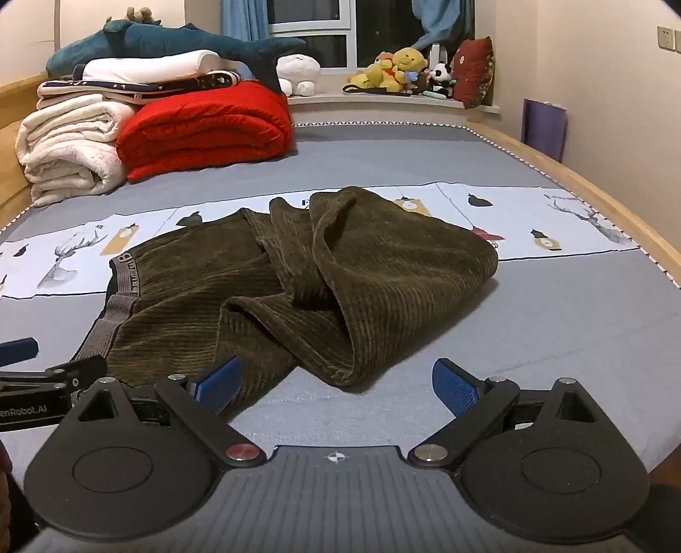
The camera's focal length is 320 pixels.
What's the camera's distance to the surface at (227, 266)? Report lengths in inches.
17.5 inches, roughly.
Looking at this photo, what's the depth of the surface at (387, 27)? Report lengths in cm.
The depth is 164.9 centimetres.
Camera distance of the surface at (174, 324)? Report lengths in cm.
The camera is 34.2 centimetres from the surface at (174, 324).
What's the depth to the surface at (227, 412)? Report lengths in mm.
It's about 267 millimetres away.
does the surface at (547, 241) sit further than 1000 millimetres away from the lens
Nope
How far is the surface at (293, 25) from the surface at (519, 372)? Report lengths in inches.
Roughly 92.1 inches.
